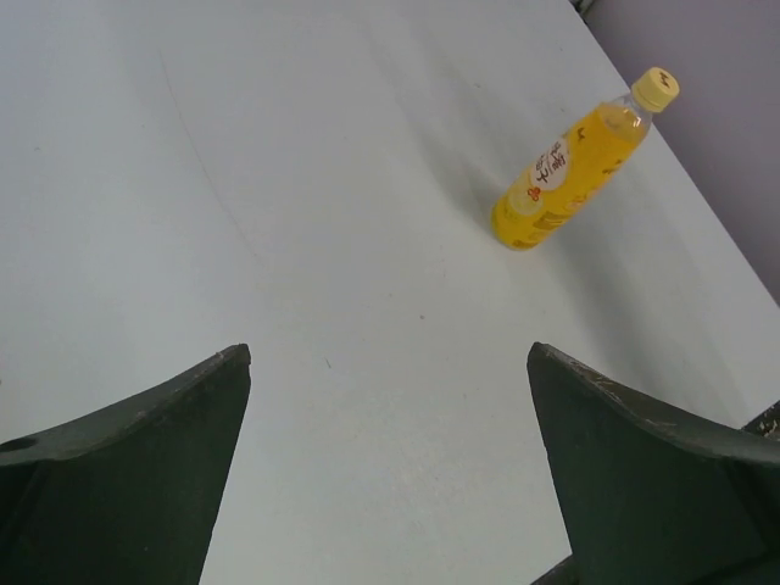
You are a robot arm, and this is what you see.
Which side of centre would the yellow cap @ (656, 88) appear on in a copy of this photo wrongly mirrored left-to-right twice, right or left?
right
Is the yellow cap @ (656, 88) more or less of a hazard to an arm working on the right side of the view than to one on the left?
more
